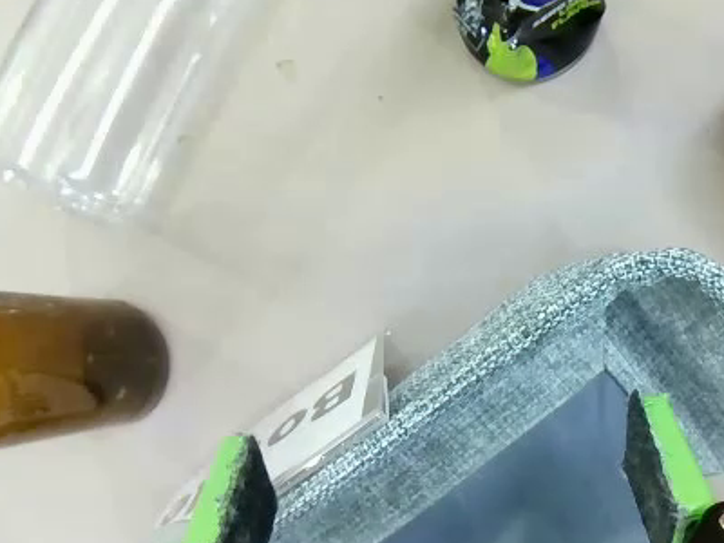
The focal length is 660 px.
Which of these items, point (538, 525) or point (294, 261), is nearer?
point (538, 525)

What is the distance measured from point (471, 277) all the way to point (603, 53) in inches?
4.18

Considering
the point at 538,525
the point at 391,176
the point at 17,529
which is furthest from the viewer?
the point at 17,529

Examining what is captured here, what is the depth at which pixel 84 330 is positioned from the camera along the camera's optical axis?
0.730 feet

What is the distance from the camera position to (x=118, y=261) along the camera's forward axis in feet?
0.934

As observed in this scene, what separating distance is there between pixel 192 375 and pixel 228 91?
4.89 inches

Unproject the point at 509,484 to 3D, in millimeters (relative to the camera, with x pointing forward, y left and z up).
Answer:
(231, -54, -80)

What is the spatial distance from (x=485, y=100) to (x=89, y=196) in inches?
7.30

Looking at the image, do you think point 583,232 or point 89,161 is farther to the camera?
point 89,161

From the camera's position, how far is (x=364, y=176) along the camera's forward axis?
0.857ft

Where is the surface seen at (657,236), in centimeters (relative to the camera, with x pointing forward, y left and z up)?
(23.3, -11.3, 1.3)

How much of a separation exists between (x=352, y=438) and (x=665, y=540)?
0.316ft

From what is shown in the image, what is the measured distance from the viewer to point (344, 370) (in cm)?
24.2

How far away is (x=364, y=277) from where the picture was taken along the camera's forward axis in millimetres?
258

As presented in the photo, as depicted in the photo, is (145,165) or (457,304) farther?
(145,165)

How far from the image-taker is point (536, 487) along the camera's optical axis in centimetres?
22.9

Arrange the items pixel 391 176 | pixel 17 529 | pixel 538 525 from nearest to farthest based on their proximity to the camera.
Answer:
pixel 538 525
pixel 391 176
pixel 17 529

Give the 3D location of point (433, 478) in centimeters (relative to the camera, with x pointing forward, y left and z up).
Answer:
(23.8, -2.6, -7.8)

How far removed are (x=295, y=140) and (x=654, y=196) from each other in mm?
147

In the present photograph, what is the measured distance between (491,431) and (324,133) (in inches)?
5.36

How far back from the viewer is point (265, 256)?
0.268 metres

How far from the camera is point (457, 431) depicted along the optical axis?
237 mm

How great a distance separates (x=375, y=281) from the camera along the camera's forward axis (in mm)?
257
